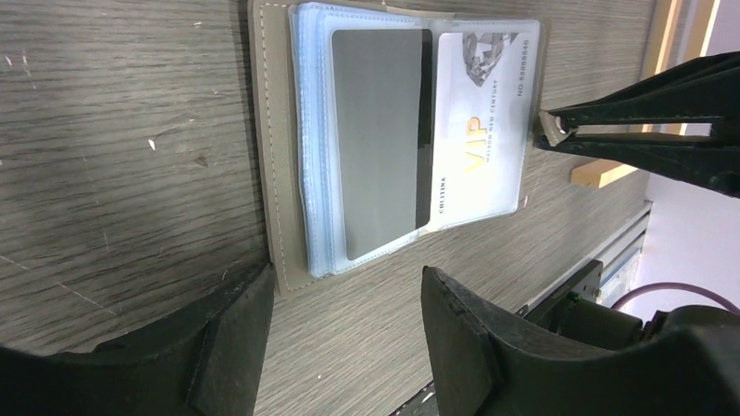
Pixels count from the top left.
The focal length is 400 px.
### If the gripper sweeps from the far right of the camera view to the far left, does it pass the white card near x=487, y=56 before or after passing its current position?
before

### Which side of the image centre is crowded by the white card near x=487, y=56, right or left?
right

